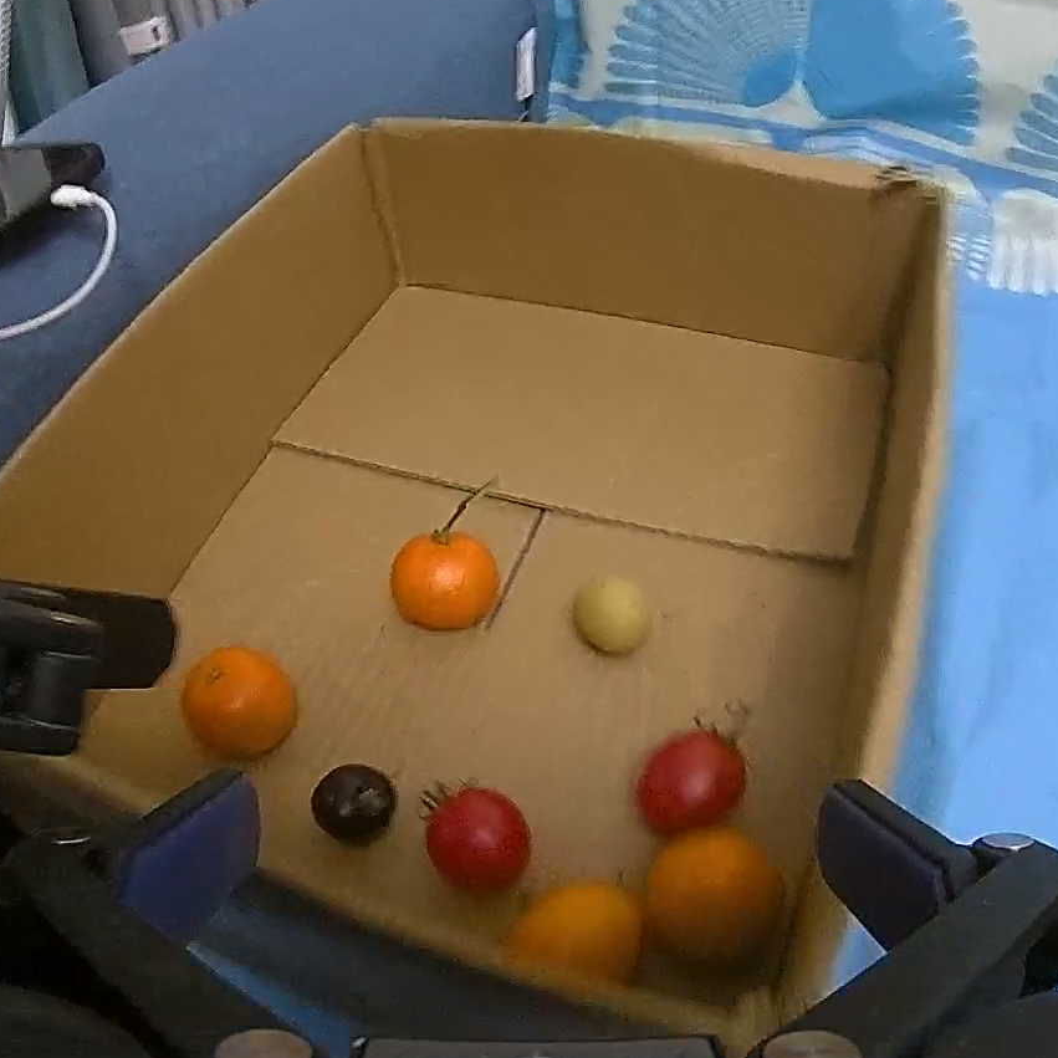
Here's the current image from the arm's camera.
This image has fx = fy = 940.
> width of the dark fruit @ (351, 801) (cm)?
~2.6 cm.
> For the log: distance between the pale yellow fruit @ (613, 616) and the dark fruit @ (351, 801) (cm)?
~11.0 cm.
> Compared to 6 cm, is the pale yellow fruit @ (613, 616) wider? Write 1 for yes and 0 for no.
0
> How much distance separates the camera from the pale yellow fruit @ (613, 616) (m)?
~0.324 m.
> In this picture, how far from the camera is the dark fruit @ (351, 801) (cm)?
~28.3 cm.
